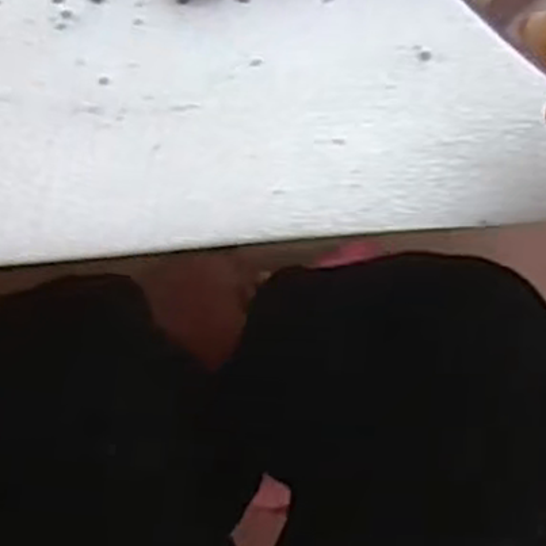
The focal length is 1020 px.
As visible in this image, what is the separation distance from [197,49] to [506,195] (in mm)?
93

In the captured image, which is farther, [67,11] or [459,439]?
[459,439]

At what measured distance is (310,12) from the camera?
0.29 m

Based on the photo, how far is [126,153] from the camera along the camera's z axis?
274 mm

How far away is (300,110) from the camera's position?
0.903 feet

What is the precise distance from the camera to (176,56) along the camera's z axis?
28.3 cm

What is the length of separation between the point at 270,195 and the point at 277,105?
1.02 inches

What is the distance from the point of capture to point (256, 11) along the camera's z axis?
0.29 metres

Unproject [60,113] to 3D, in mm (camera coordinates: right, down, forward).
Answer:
(-58, -43, 278)

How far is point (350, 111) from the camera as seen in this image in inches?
10.85

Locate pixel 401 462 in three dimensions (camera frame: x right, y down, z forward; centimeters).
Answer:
(5.9, 8.7, 46.7)

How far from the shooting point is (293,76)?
27.9 cm

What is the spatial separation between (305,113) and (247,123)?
1.6 cm

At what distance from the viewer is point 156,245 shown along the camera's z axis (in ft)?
0.89

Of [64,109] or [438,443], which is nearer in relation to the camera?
[64,109]

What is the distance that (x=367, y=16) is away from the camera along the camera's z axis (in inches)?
11.20

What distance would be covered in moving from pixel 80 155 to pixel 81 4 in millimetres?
46

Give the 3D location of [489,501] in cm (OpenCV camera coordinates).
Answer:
(9.4, 9.9, 43.8)

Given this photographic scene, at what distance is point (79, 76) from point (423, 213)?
10.1 cm

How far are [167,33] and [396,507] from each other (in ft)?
0.85

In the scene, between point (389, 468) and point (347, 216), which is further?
point (389, 468)
